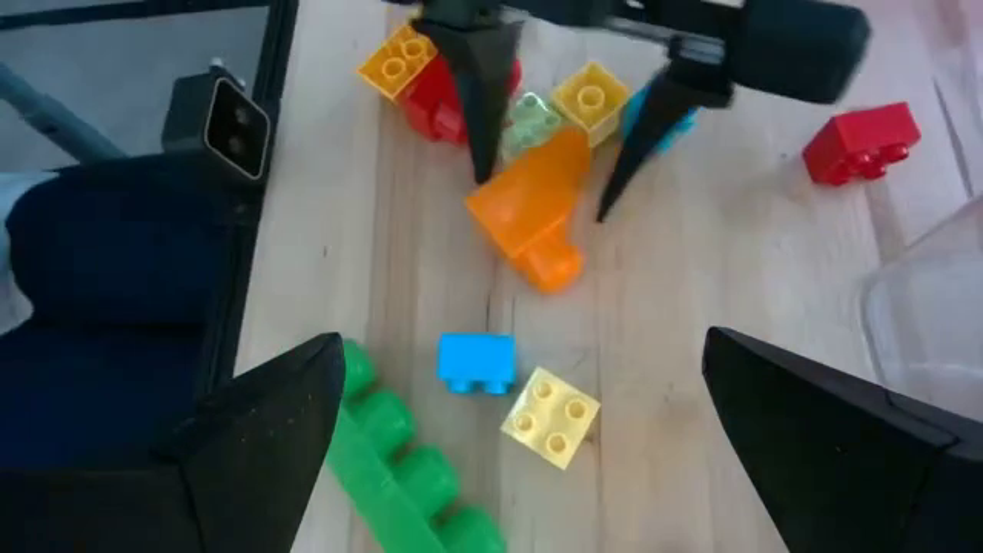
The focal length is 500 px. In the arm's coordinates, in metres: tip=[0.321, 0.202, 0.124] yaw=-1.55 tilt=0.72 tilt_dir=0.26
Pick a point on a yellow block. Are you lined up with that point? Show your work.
Yellow block: pixel (550, 415)
Going straight down, the gripper lands at: (568, 402)
Gap right in the picture ≈ -0.008 m
Gap up in the picture ≈ -0.006 m
Picture right, in the arm's axes = (cos(yaw), sin(yaw)) = (cos(-1.55), sin(-1.55)) = (0.021, -1.000)
Picture up, in the arm's axes = (-sin(yaw), cos(yaw)) = (1.000, 0.021)
Move = gap right * picture right + gap up * picture up = -0.008 * (0.021, -1.000) + (-0.006) * (1.000, 0.021) = (-0.006, 0.008) m
Target = tip + move = (0.321, 0.202) + (-0.006, 0.008) = (0.315, 0.210) m
Length of the move = sqrt((-0.006)^2 + 0.008^2) = 0.010 m
Lined up (within 0.02 m)? 0.010 < 0.02, so yes
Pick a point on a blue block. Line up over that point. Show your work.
Blue block: pixel (476, 355)
Going straight down, the gripper lands at: (568, 402)
Gap right in the picture ≈ -0.038 m
Gap up in the picture ≈ 0.019 m
Picture right, in the arm's axes = (cos(yaw), sin(yaw)) = (cos(-1.55), sin(-1.55)) = (0.021, -1.000)
Picture up, in the arm's axes = (-sin(yaw), cos(yaw)) = (1.000, 0.021)
Move = gap right * picture right + gap up * picture up = -0.038 * (0.021, -1.000) + 0.019 * (1.000, 0.021) = (0.018, 0.038) m
Target = tip + move = (0.321, 0.202) + (0.018, 0.038) = (0.339, 0.240) m
Length of the move = sqrt(0.018^2 + 0.038^2) = 0.042 m
Lined up before the move (within 0.02 m)? 0.042 >= 0.02, so no
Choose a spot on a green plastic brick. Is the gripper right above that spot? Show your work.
Green plastic brick: pixel (401, 484)
Going straight down, the gripper lands at: (568, 402)
Gap right in the picture ≈ -0.070 m
Gap up in the picture ≈ -0.033 m
Picture right, in the arm's axes = (cos(yaw), sin(yaw)) = (cos(-1.55), sin(-1.55)) = (0.021, -1.000)
Picture up, in the arm's axes = (-sin(yaw), cos(yaw)) = (1.000, 0.021)
Move = gap right * picture right + gap up * picture up = -0.070 * (0.021, -1.000) + (-0.033) * (1.000, 0.021) = (-0.034, 0.069) m
Target = tip + move = (0.321, 0.202) + (-0.034, 0.069) = (0.287, 0.271) m
Length of the move = sqrt((-0.034)^2 + 0.069^2) = 0.077 m
Lined up (within 0.02 m)? 0.077 >= 0.02, so no
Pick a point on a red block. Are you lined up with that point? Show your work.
Red block: pixel (865, 139)
Going straight down, the gripper lands at: (568, 402)
Gap right in the picture ≈ 0.135 m
Gap up in the picture ≈ 0.109 m
Picture right, in the arm's axes = (cos(yaw), sin(yaw)) = (cos(-1.55), sin(-1.55)) = (0.021, -1.000)
Picture up, in the arm's axes = (-sin(yaw), cos(yaw)) = (1.000, 0.021)
Move = gap right * picture right + gap up * picture up = 0.135 * (0.021, -1.000) + 0.109 * (1.000, 0.021) = (0.112, -0.133) m
Target = tip + move = (0.321, 0.202) + (0.112, -0.133) = (0.433, 0.069) m
Length of the move = sqrt(0.112^2 + (-0.133)^2) = 0.174 m
Lined up (within 0.02 m)? 0.174 >= 0.02, so no
